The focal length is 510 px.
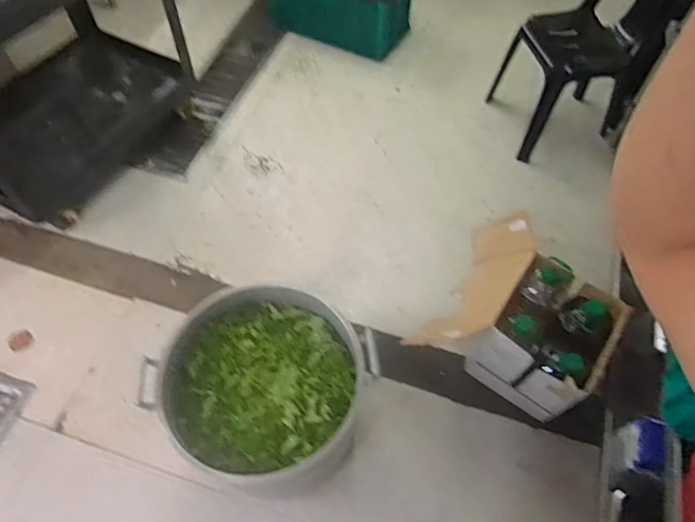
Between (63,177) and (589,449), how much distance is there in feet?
7.53

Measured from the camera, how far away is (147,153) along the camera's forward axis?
2.42 m

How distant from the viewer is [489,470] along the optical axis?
162.7 cm

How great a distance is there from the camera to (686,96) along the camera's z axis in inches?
9.49

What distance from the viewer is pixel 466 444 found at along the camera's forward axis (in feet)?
5.41

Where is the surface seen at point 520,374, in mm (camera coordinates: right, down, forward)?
(501, 328, 1464)

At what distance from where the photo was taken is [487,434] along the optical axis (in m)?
1.65

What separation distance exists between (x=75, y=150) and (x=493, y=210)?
1.86 metres

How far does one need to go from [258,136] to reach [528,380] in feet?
5.40

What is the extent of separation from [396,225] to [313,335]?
87.0cm

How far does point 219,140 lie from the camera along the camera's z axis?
2.41 metres

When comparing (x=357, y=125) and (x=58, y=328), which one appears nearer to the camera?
(x=58, y=328)

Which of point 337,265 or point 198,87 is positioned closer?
point 337,265

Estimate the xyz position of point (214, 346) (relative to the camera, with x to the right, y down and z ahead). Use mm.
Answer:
(-352, 226, 1334)

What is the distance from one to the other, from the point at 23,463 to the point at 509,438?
1.57 metres

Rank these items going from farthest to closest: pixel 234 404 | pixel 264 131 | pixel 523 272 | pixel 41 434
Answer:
1. pixel 264 131
2. pixel 41 434
3. pixel 523 272
4. pixel 234 404

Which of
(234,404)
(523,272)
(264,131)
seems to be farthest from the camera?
(264,131)

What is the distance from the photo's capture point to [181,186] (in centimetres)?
223.7

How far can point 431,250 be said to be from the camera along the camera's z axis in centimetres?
207.6

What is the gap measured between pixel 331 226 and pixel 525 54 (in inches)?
47.80

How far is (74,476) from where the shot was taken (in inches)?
62.76

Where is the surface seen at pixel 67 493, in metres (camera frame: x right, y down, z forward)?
(-0.876, 0.725, 1.579)

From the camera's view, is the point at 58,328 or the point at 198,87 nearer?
the point at 58,328
